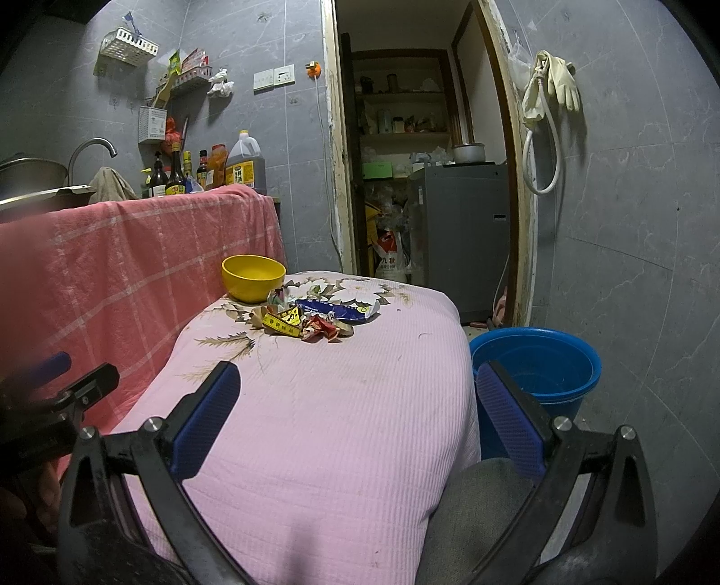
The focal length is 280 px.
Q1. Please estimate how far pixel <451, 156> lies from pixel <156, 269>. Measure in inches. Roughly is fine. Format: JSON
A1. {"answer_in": 88}

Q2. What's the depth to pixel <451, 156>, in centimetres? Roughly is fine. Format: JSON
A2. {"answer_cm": 201}

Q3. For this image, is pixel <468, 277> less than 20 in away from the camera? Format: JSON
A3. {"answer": false}

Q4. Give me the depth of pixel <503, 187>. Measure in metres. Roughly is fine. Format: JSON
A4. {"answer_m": 1.22}

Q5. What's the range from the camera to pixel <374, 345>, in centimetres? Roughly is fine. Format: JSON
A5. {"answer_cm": 39}

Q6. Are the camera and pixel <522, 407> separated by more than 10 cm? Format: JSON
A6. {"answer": false}

